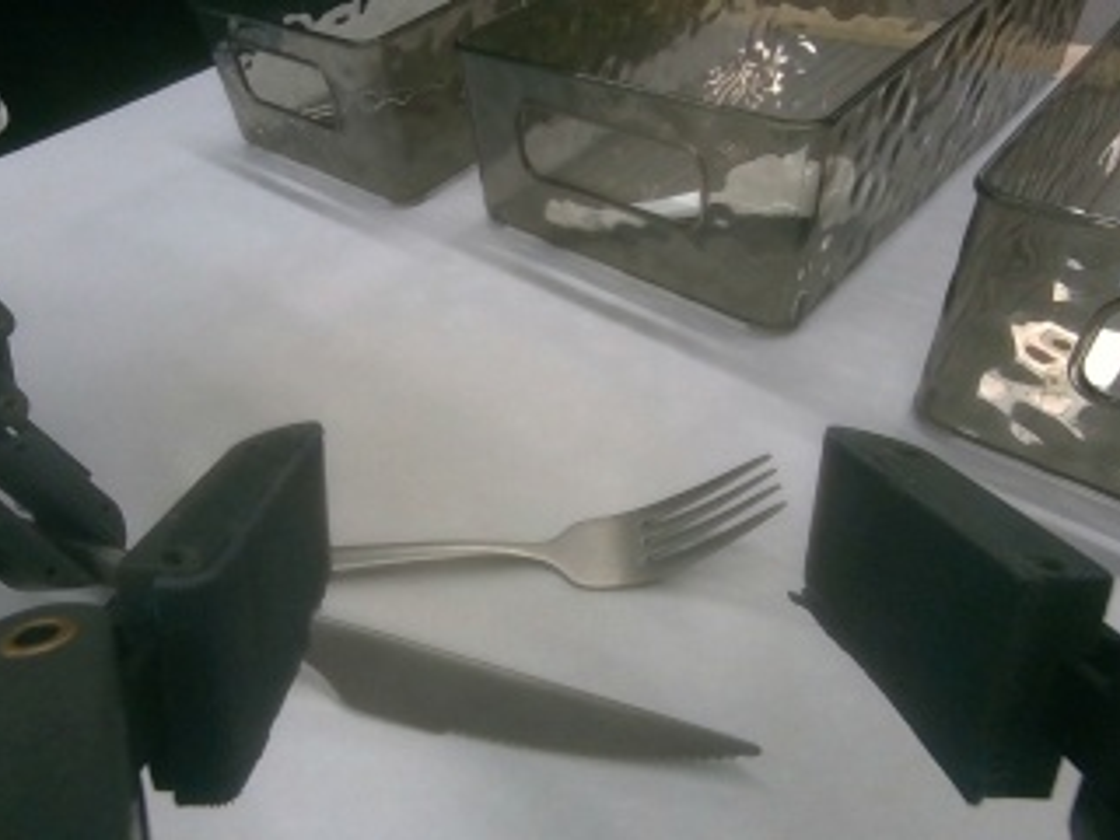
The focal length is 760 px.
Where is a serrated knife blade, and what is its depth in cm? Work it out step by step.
Location: (530, 698)
Endpoints: (522, 747), (540, 680)
Span in pixels = sqrt((540 - 522)^2 + (747 - 680)^2) = 69 px
Actual span ≈ 1.7 cm
Distance from the camera = focal length * actual span / span in pixels = 760 * 1.7 / 69 = 18.7 cm
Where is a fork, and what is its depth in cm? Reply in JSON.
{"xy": [582, 544], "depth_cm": 21.4}
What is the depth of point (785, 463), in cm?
22.5
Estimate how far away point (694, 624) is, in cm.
19.4
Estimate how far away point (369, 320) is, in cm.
30.2
